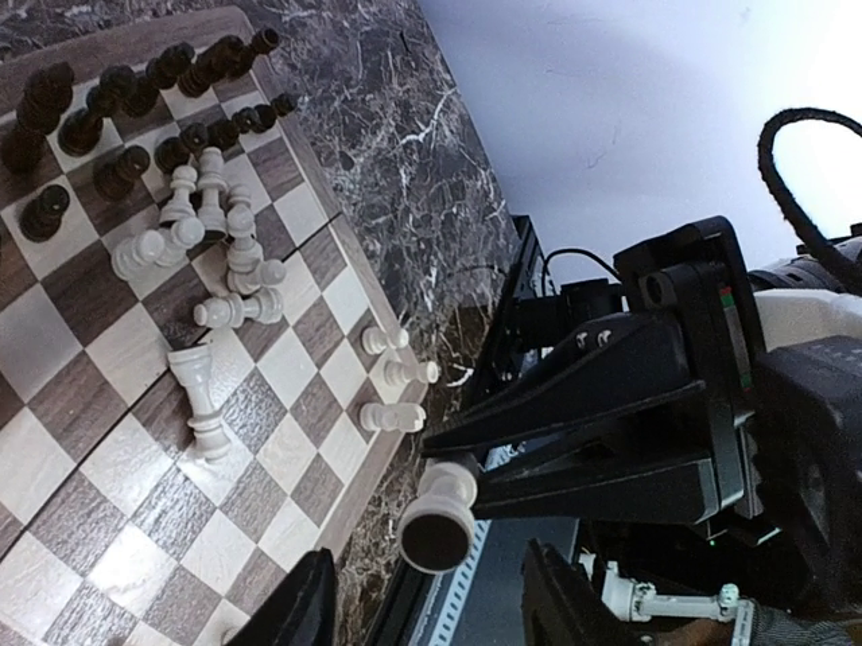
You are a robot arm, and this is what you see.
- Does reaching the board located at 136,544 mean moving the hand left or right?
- left
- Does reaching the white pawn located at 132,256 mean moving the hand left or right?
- left
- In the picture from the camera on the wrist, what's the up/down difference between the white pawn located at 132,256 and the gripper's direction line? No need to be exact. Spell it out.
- two inches up
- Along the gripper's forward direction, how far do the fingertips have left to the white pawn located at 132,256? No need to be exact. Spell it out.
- three inches
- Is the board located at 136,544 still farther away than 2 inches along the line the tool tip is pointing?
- nope
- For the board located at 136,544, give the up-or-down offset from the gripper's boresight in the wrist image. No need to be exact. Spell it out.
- two inches down
